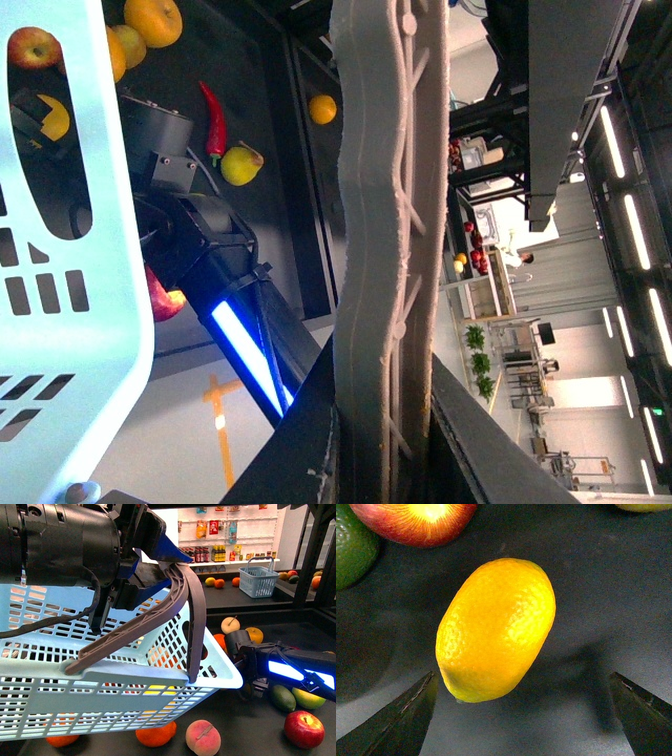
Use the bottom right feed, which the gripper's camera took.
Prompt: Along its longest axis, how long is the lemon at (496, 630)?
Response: 7.8 centimetres

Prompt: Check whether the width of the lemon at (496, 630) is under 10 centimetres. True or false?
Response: true

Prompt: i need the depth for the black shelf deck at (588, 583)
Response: 13.4 centimetres

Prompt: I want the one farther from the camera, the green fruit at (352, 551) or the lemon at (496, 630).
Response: the green fruit

